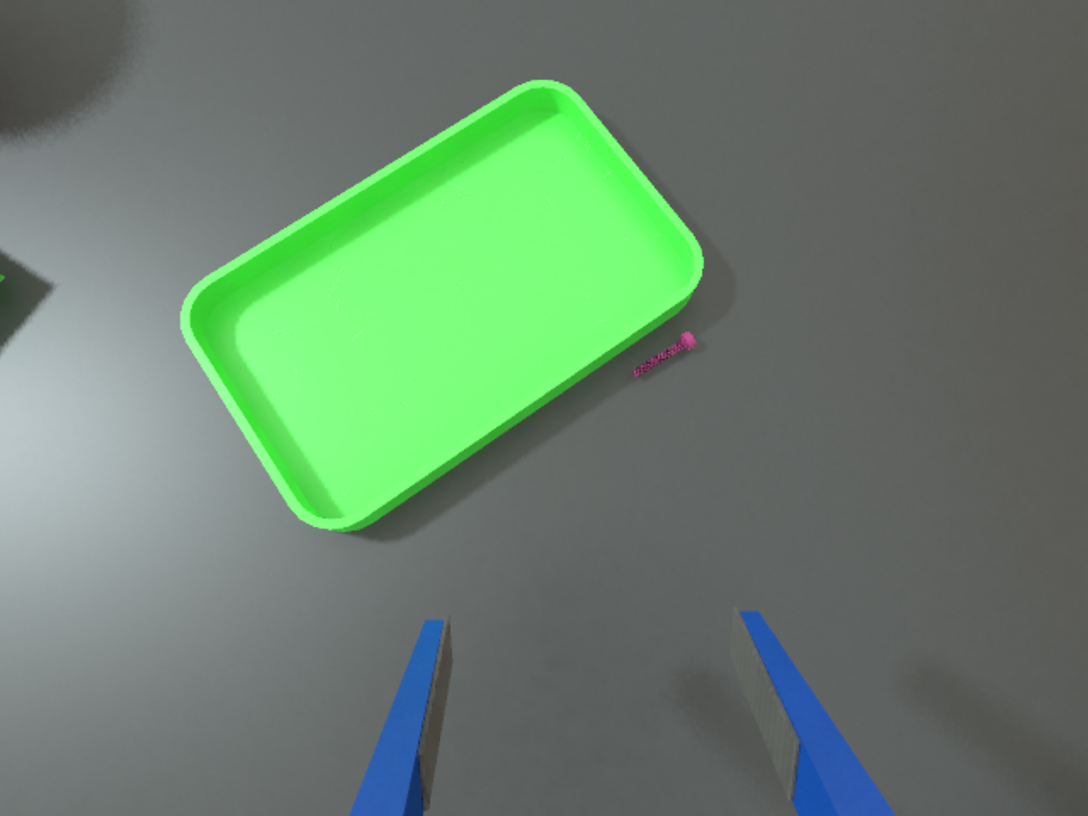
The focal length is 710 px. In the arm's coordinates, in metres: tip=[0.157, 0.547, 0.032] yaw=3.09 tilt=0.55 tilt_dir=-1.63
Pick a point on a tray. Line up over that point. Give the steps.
Tray: at (439, 303)
Where the gripper would land: (576, 615)
Error right in the image ~ -0.043 m
Error up in the image ~ 0.102 m
Image right, in the arm's axes = (cos(yaw), sin(yaw)) = (cos(3.09), sin(3.09)) = (-0.999, 0.052)
Image up, in the arm's axes = (-sin(yaw), cos(yaw)) = (-0.052, -0.999)
Move = error right * image right + error up * image up = -0.043 * (-0.999, 0.052) + 0.102 * (-0.052, -0.999) = (0.038, -0.104) m
New position = tip + move = (0.157, 0.547) + (0.038, -0.104) = (0.195, 0.443) m
Length of the move = sqrt(0.038**2 + (-0.104)**2) = 0.111 m
Lined up already (within 0.02 m)? 0.111 >= 0.02, so no
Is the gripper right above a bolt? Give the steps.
Bolt: at (684, 344)
Where the gripper would land: (576, 615)
Error right in the image ~ 0.038 m
Error up in the image ~ 0.085 m
Image right, in the arm's axes = (cos(yaw), sin(yaw)) = (cos(3.09), sin(3.09)) = (-0.999, 0.052)
Image up, in the arm's axes = (-sin(yaw), cos(yaw)) = (-0.052, -0.999)
Move = error right * image right + error up * image up = 0.038 * (-0.999, 0.052) + 0.085 * (-0.052, -0.999) = (-0.042, -0.083) m
New position = tip + move = (0.157, 0.547) + (-0.042, -0.083) = (0.115, 0.464) m
Length of the move = sqrt((-0.042)**2 + (-0.083)**2) = 0.093 m
Lined up (within 0.02 m)? 0.093 >= 0.02, so no
